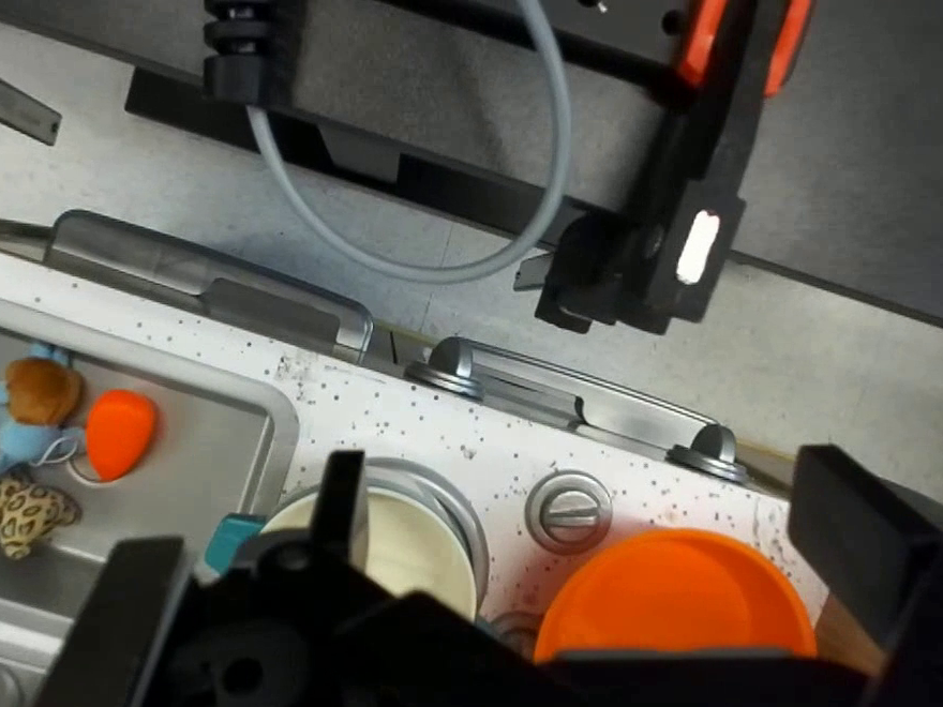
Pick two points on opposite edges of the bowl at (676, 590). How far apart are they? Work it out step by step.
True span ~ 13.1 cm
Edges: (556, 595), (796, 591)
Span in the image = sqrt((796 - 556)**2 + (595 - 591)**2) = 240 px
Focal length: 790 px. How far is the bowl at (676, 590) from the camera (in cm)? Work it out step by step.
Distance = focal length * true span / span in the image = 790 * 13.1 / 240 = 43.1 cm
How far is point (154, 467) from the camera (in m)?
0.54
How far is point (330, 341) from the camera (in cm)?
56.6
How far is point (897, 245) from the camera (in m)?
0.23
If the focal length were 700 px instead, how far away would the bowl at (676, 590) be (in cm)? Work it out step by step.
Distance = focal length * true span / span in the image = 700 * 13.1 / 240 = 38.2 cm
